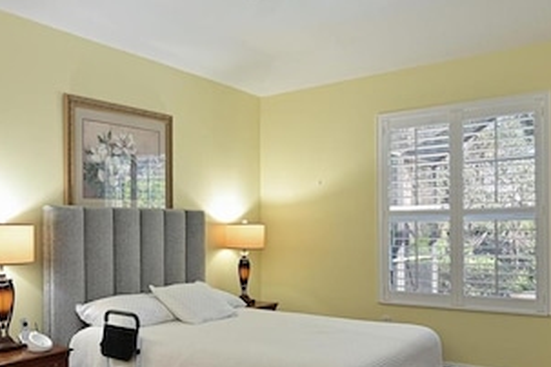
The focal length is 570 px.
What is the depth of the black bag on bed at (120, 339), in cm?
348.6
